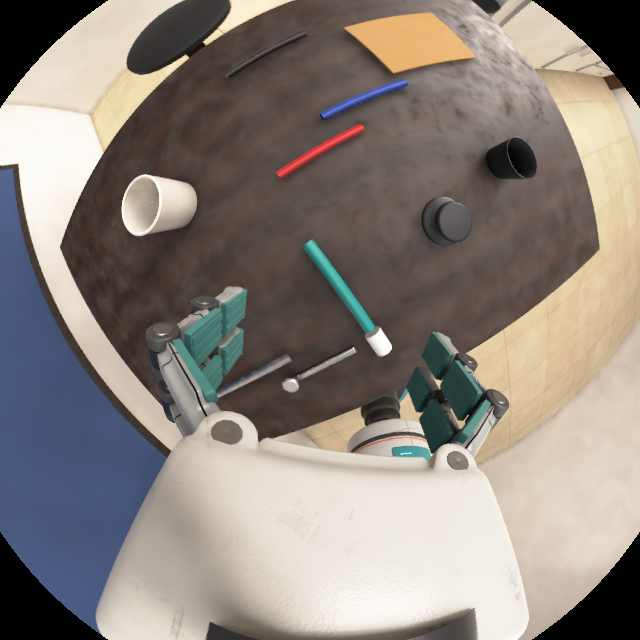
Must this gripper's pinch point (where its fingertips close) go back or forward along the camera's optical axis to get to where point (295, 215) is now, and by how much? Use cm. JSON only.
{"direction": "forward", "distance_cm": 12.7}

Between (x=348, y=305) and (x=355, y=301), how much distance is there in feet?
0.035

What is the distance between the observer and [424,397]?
0.423 ft

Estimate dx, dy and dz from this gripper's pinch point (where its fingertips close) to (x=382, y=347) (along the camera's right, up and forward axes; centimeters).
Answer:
(8.0, -2.4, 17.3)

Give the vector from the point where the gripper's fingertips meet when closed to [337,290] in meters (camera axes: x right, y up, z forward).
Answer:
(0.013, 0.053, 0.150)

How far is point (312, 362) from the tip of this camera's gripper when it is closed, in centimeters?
22.1

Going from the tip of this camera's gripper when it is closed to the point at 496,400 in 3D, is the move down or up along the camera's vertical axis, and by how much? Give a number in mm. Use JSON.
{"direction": "down", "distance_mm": 21}

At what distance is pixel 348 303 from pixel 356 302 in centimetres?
1.1

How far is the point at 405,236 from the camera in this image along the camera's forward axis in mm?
276

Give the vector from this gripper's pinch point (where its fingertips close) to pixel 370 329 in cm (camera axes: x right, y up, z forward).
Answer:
(6.1, 0.2, 16.8)

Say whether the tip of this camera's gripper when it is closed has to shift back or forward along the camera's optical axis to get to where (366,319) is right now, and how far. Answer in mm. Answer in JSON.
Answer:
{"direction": "forward", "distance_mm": 163}

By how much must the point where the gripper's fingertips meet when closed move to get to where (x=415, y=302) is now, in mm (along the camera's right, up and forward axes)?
(127, 40, 164)

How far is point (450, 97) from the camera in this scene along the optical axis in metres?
0.180

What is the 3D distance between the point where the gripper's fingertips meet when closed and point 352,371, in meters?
0.231

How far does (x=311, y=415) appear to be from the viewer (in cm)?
41.1

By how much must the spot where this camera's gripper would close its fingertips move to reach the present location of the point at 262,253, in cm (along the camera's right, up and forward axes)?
(-8.7, 10.5, 14.9)

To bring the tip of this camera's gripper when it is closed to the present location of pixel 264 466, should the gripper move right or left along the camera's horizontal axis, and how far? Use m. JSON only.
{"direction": "left", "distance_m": 0.021}

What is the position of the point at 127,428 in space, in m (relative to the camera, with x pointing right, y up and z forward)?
(-0.657, -0.370, 0.533)

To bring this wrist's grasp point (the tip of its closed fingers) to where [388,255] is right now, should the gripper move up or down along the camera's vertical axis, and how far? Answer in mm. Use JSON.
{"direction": "up", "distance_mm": 100}

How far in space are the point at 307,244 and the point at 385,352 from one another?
0.185 meters
